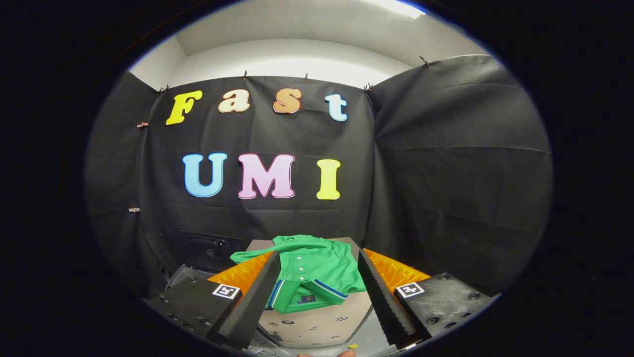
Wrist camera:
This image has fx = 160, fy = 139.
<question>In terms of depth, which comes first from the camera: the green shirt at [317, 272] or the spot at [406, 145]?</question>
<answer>The green shirt at [317, 272], by the look of it.</answer>
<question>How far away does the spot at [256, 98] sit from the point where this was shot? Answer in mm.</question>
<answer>That's 932 mm.</answer>
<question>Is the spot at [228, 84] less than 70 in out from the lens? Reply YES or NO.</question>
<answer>YES</answer>
